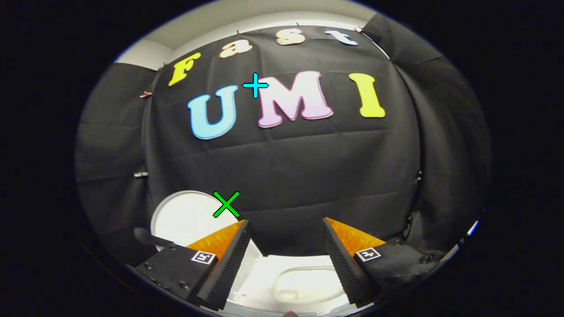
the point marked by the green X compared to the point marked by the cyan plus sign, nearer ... point marked by the cyan plus sign
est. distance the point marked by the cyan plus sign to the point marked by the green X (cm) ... 71.9
